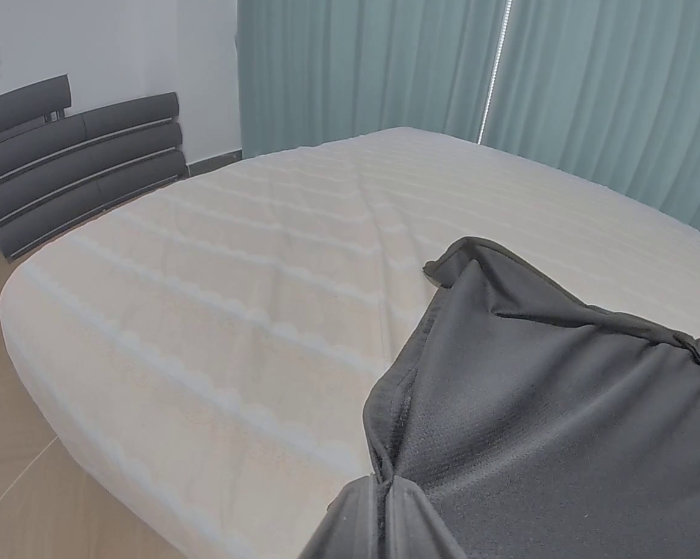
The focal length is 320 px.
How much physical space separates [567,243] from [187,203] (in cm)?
61.7

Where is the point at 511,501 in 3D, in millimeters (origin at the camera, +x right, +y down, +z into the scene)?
(82, 113, 125)

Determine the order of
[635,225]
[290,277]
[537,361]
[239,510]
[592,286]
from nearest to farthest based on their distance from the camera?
[239,510] < [537,361] < [290,277] < [592,286] < [635,225]

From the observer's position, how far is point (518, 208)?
571mm

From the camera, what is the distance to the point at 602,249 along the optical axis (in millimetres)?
467

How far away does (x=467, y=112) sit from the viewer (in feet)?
4.726

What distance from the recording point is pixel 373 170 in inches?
26.28

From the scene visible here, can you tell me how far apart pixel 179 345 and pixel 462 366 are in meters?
0.219

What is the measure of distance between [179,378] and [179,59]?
2174 millimetres

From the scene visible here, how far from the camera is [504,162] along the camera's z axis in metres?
0.979

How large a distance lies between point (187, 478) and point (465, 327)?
219mm

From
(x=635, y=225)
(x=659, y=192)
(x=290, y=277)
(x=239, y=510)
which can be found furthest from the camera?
(x=659, y=192)

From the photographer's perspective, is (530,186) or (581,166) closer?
(530,186)

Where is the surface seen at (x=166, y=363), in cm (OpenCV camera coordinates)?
(-14.4, 6.1, 22.4)

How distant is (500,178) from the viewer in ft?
2.506

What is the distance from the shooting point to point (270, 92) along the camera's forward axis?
1914 millimetres

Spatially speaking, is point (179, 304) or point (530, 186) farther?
point (530, 186)

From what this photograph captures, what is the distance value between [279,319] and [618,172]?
171.0 cm

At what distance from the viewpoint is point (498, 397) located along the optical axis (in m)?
0.175

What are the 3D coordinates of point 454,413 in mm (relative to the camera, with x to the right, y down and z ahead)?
(59, 75, 162)

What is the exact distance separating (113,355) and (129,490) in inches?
4.32

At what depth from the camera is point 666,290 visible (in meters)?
0.375

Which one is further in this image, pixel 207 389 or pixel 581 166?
pixel 581 166
